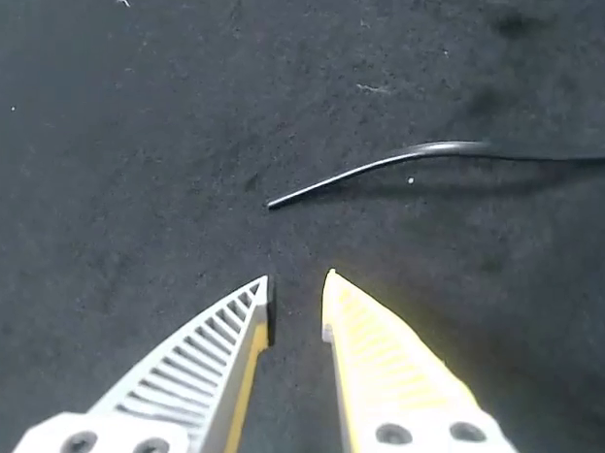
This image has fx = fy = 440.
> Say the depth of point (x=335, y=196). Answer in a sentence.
Its depth is about 17.8 centimetres.
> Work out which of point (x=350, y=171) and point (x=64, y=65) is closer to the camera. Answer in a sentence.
Point (x=350, y=171) is nearer the lens.
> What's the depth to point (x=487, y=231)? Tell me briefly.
Roughly 15.7 centimetres.
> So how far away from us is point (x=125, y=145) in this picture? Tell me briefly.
21.7 centimetres.
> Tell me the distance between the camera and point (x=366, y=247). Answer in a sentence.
It's roughly 16.8 centimetres from the lens.
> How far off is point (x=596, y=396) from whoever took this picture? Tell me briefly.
Estimated at 13.4 centimetres.
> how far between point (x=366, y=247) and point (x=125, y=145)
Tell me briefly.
roughly 13.1 centimetres
